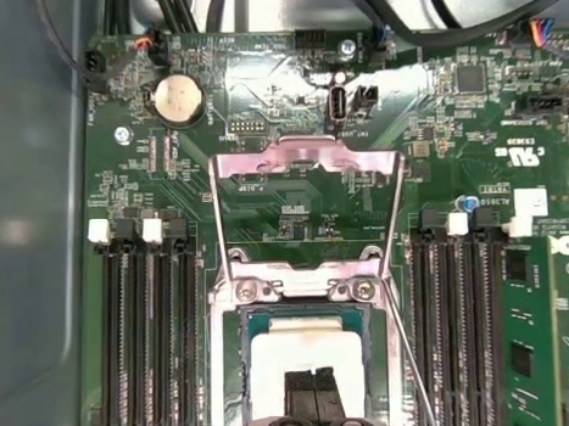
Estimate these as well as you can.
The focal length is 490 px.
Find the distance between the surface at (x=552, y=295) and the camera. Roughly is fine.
16 cm.
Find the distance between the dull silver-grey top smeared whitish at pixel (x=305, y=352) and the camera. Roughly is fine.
19 cm.
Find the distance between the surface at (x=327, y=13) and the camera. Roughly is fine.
22 cm.
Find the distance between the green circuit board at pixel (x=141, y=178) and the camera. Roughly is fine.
20 cm.
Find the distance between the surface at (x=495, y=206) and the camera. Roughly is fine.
20 cm.
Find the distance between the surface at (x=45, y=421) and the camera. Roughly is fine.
17 cm.
